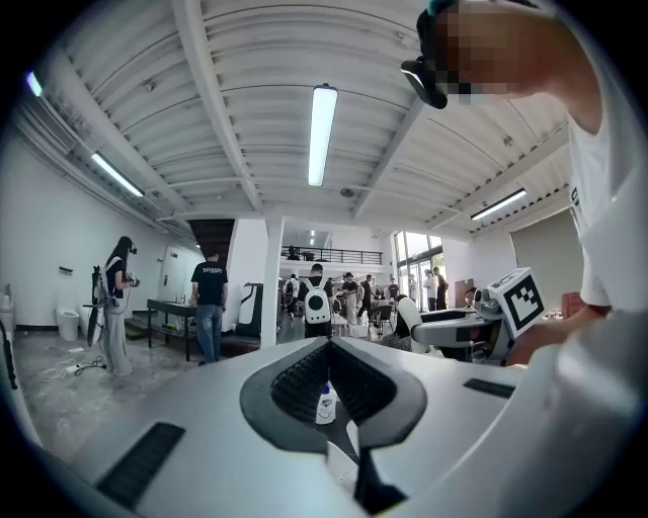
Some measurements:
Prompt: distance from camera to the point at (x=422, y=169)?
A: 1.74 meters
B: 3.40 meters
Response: A: 1.74 meters

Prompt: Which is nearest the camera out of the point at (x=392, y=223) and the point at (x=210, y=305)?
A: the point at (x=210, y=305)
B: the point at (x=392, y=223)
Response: A: the point at (x=210, y=305)

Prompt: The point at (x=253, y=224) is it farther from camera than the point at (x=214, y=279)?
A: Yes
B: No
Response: A: Yes

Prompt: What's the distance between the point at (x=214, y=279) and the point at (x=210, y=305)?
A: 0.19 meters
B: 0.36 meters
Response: B: 0.36 meters

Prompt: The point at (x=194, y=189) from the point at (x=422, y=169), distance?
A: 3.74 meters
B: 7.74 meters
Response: A: 3.74 meters

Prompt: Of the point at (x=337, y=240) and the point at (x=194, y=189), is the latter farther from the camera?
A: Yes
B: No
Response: B: No

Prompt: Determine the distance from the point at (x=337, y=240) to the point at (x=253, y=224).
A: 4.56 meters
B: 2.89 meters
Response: B: 2.89 meters

